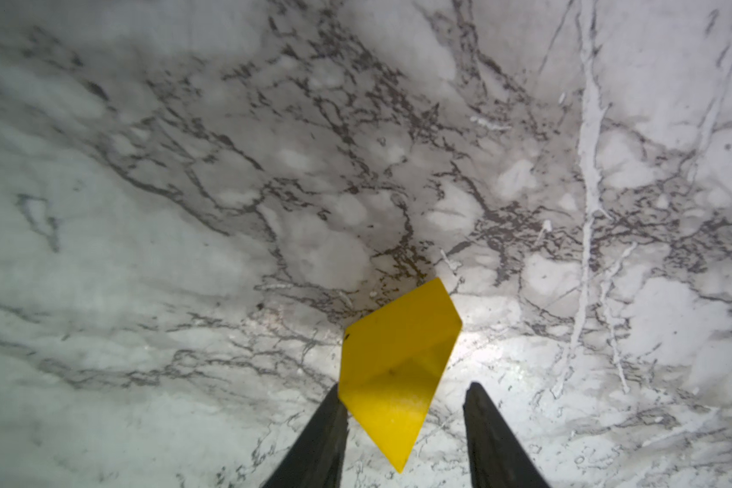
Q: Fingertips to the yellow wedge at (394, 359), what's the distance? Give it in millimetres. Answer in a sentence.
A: The gap between the jaw tips and the yellow wedge at (394, 359) is about 19 mm.
